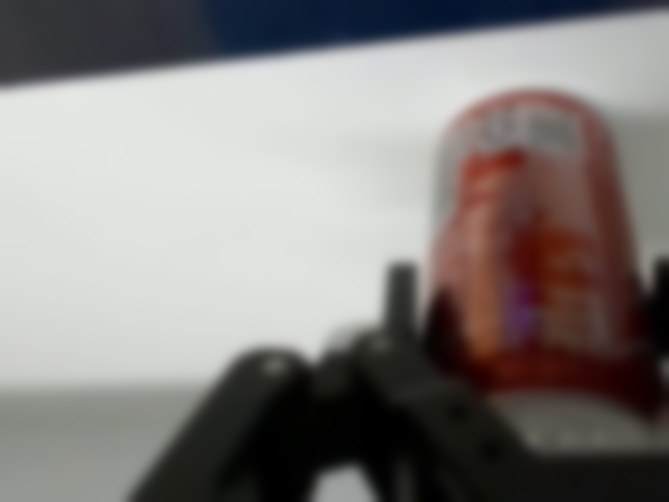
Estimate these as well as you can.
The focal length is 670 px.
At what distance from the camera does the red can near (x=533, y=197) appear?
156 mm

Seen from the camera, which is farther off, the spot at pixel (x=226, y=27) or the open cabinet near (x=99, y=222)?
the open cabinet near (x=99, y=222)

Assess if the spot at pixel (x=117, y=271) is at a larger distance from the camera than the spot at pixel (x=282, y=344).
no

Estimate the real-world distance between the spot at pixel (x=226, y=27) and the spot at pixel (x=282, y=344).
197 mm

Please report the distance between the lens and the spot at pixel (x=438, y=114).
203 mm

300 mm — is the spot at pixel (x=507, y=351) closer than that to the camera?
yes

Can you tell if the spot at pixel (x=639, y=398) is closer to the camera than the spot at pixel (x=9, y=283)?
yes

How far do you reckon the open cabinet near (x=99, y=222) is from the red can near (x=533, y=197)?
188 mm

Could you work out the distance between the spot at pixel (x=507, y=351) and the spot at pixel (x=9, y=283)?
274 mm

